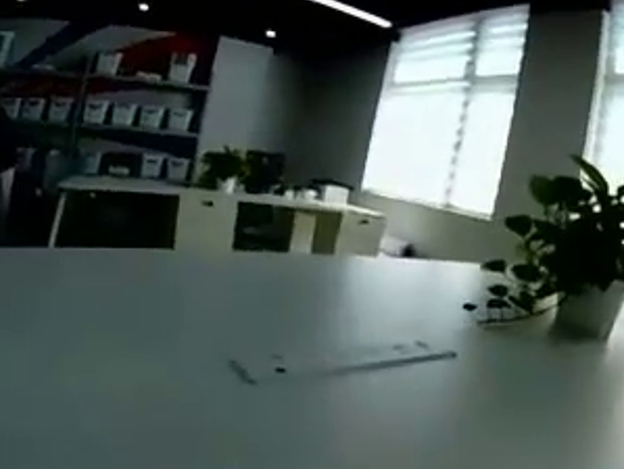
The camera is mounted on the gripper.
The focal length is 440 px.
<question>Estimate how far from the lens the point at (x=101, y=59) is.</question>
<answer>~449 centimetres</answer>
<question>How far into the scene is the point at (x=5, y=251), counting from the camera?</question>
<answer>~73 centimetres</answer>
<question>which is deeper the point at (x=556, y=11) or the point at (x=55, y=328)</question>
<answer>the point at (x=556, y=11)</answer>
<question>Looking at this photo, what's the depth of the point at (x=247, y=365)?</question>
<answer>~43 centimetres</answer>
<question>What depth does the camera see the point at (x=307, y=138) at?</question>
<answer>~561 centimetres</answer>
<question>Depth reading at the point at (x=497, y=42)?</question>
<answer>~319 centimetres</answer>
<question>Length of the straight line joining the point at (x=101, y=59) and the point at (x=55, y=328)?</question>
<answer>~511 centimetres</answer>
